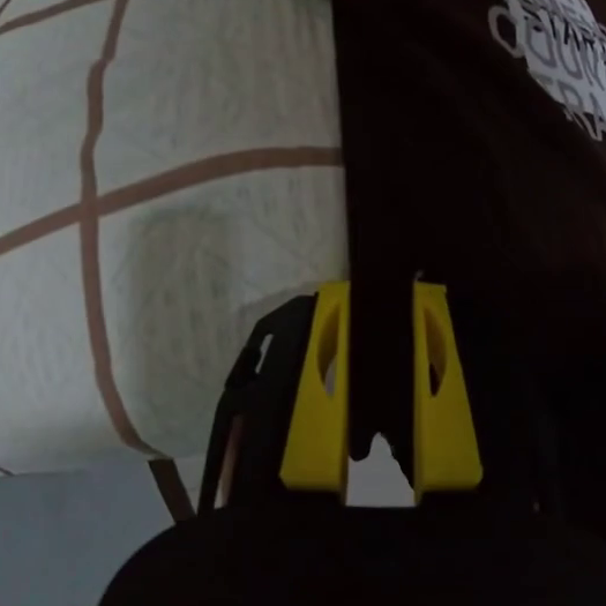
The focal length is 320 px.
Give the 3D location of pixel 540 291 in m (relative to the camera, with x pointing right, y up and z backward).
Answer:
(0.180, 0.008, -0.205)

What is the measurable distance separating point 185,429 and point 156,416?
0.02 meters

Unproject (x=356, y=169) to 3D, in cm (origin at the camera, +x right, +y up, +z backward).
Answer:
(3.1, 8.2, -18.9)

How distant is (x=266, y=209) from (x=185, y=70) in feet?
0.37

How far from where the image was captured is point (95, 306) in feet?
0.57

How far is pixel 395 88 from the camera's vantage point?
7.59 inches

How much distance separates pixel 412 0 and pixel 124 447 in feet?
1.29

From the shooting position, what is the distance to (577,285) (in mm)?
208

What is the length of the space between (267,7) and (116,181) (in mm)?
166

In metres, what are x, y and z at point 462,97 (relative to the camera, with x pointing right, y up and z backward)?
(0.111, 0.152, -0.190)

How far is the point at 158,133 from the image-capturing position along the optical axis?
17.0cm

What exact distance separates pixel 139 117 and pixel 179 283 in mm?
107

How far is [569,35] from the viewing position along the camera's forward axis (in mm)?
191

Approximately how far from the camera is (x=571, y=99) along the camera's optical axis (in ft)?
0.64

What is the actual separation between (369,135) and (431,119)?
0.161 ft

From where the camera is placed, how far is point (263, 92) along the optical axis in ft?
0.57

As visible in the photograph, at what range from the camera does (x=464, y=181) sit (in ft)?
0.63

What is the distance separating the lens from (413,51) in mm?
190
